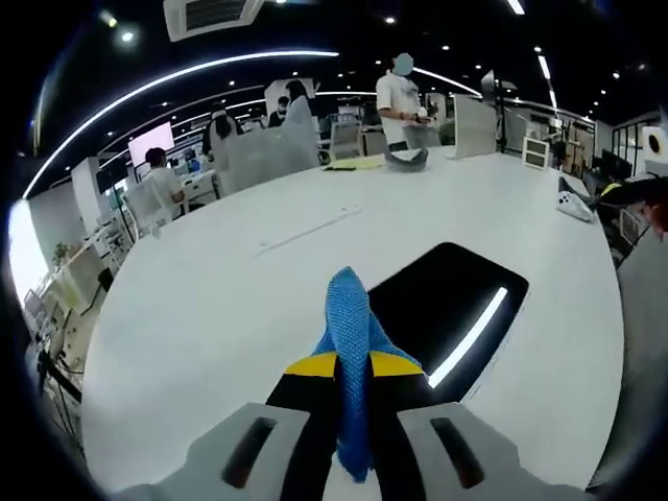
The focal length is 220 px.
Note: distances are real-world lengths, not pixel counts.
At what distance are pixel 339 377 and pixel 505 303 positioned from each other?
22.5 cm

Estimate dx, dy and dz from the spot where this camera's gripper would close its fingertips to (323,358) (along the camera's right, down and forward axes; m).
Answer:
(-0.009, -0.002, -0.029)

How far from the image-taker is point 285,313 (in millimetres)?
251

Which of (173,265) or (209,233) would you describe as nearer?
(173,265)

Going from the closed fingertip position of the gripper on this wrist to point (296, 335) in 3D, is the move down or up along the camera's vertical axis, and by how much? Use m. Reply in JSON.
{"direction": "down", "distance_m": 0.036}

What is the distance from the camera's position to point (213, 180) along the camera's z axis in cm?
211.0

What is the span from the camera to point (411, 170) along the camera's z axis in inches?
29.76

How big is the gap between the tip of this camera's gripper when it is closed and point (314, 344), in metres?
0.100

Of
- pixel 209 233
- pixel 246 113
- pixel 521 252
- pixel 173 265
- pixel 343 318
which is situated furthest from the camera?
pixel 246 113

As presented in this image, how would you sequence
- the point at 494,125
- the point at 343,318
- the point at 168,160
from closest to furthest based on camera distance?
the point at 343,318, the point at 494,125, the point at 168,160

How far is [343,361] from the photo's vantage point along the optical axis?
9.8 cm

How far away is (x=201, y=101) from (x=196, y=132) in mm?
864

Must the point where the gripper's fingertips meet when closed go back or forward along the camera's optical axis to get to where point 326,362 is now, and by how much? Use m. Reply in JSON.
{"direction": "back", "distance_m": 0.033}

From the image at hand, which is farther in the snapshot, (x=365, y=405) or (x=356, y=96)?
(x=356, y=96)

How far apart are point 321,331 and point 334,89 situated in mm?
6386

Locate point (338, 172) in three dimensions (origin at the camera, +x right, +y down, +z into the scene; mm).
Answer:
(-33, -334, 846)

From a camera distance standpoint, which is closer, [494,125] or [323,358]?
[323,358]

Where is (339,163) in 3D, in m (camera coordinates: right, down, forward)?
(-0.034, -0.429, 0.965)

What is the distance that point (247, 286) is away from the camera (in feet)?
0.993

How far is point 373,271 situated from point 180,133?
21.530 ft

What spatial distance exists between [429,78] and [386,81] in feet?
16.347

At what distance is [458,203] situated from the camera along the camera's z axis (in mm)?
472

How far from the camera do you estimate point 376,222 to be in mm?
424

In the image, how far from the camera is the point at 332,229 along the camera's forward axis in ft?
1.386

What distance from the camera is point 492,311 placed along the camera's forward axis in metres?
0.204

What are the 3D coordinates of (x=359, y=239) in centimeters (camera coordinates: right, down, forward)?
(2.2, -2.7, 37.7)

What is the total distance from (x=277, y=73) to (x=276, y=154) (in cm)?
507.2
